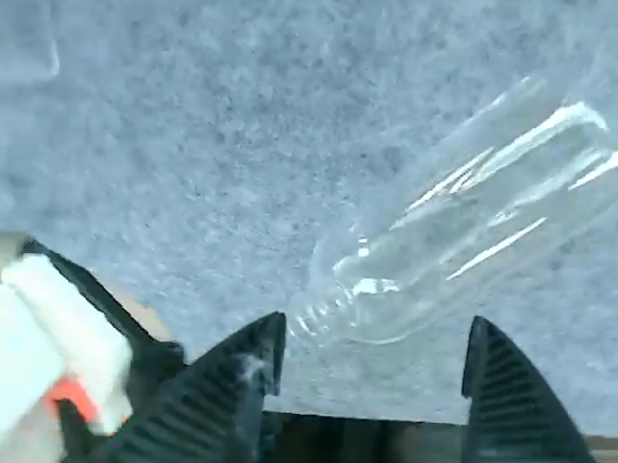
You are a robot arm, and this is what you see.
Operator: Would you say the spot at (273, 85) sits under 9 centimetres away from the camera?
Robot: nope
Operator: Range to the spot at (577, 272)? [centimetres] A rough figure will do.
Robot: 17
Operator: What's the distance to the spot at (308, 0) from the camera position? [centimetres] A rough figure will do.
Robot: 15
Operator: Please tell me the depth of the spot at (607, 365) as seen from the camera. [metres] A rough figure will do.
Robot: 0.18
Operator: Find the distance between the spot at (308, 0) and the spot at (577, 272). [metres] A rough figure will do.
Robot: 0.12
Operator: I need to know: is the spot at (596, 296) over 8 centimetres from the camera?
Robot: yep
